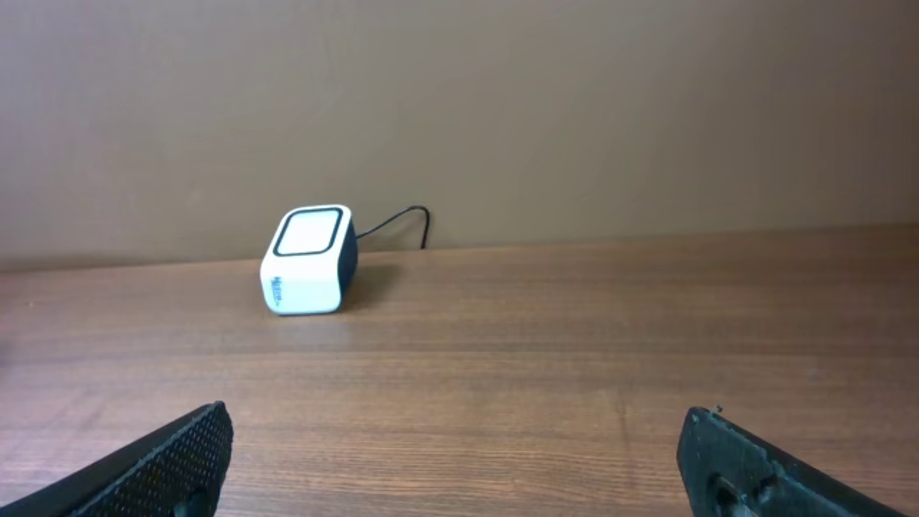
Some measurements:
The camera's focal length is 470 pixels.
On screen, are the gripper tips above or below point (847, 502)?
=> Above.
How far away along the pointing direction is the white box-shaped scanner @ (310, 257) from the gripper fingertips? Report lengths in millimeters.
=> 384 mm.
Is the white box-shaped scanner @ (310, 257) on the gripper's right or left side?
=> Left.
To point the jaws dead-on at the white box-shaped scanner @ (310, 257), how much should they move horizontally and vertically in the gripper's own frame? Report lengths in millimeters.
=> Left: 158 mm, then down: 138 mm.
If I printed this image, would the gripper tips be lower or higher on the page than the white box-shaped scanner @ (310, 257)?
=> Lower.
